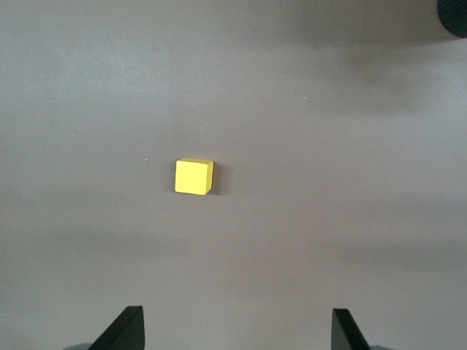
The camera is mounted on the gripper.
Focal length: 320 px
| in-hand camera vertical offset from the gripper axis to the yellow block @ (x=192, y=171) (cm; count up as positive) | 6.4 |
| forward distance from the jaw tips along the gripper's axis to the yellow block @ (x=192, y=171) (cm) | 34.1 |
| end effector lateral offset to the yellow block @ (x=192, y=171) (cm; positive means left) | 9.3 |
